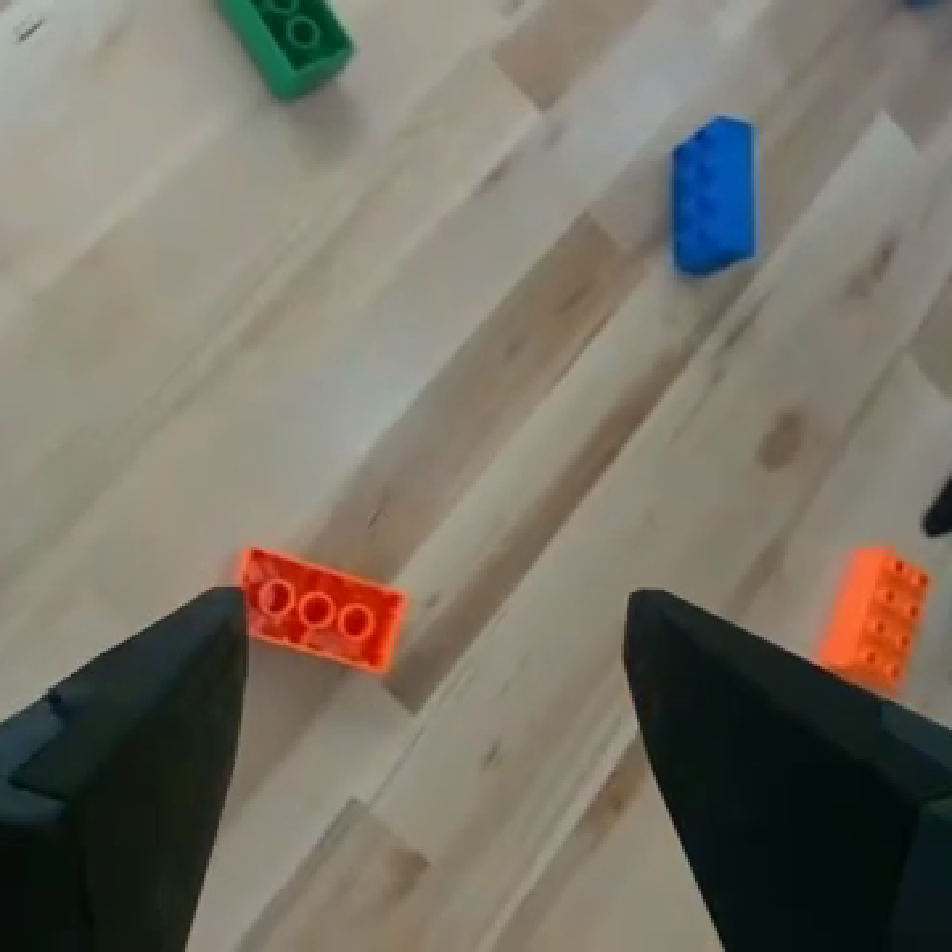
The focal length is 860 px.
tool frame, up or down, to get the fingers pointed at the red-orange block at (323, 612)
Down
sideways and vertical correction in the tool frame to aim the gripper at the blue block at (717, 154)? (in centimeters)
14.8 cm to the right, then 6.4 cm up
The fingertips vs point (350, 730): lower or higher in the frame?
Higher
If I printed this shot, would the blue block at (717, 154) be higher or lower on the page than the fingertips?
Higher
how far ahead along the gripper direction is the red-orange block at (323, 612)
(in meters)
0.191 m
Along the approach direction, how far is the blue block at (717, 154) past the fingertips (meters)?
0.325 m
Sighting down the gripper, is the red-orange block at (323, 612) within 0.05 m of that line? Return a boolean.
False
